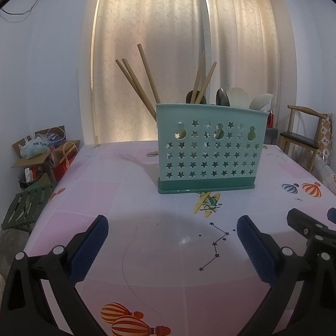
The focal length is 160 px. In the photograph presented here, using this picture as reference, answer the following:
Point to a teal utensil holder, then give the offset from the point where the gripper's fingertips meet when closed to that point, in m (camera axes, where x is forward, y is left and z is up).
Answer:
(209, 149), offset (0.109, -0.062, 0.069)

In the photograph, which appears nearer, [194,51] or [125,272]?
[125,272]

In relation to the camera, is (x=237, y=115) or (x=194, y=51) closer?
(x=237, y=115)

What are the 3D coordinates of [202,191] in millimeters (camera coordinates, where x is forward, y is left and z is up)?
(267, -60, -40)

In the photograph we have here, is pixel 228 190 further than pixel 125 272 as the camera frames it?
Yes

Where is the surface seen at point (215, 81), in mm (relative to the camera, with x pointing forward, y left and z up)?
(1340, -453, 844)

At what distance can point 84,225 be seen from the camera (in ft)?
0.627

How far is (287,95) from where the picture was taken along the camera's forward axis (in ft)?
4.050

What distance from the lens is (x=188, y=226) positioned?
0.652 ft

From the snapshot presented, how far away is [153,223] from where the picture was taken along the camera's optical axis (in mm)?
204

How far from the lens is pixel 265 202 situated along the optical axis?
236mm

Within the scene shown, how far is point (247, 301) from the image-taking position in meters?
0.097

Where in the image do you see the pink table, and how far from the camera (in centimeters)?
[119,202], 24.3 centimeters

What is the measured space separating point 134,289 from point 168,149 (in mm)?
189

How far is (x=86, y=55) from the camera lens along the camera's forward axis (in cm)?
100.9

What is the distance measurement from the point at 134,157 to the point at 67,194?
0.200m

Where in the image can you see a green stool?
(26,207)

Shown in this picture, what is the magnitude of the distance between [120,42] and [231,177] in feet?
5.176

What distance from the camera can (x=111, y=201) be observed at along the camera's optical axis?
24.3cm

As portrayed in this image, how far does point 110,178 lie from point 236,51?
5.374 ft
